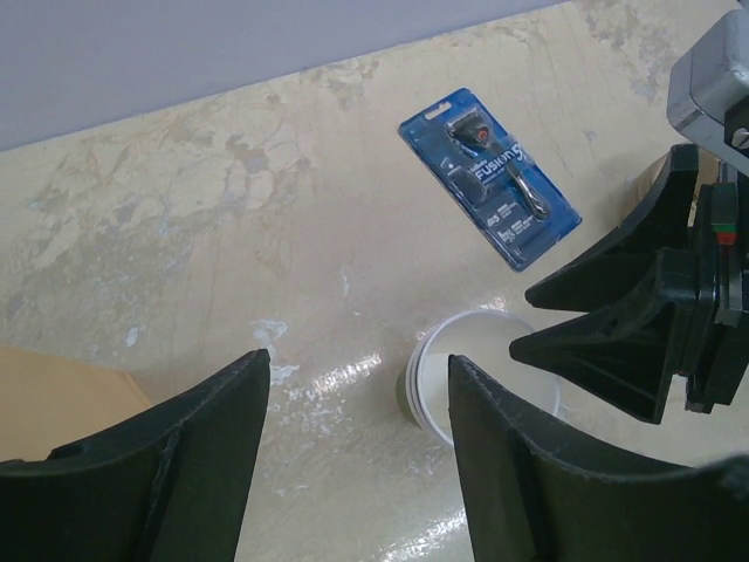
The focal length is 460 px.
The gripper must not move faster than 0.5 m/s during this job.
How wide must the gripper open to fit around the blue razor pack at pixel 490,176? Give it in m. 0.086 metres
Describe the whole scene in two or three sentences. A worn, pale tabletop holds a blue packaged razor and a round white container. Black gripper fingers reach in from the bottom edge, and another device with black pointed fingers comes in from the right. A plain tan surface is partly visible at the lower left.
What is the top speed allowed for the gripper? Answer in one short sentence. The gripper may move at up to 0.5 m/s.
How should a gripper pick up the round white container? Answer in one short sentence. Pinch it gently by the rim or side wall so it doesn't tip or get crushed.
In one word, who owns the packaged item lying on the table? Unknown
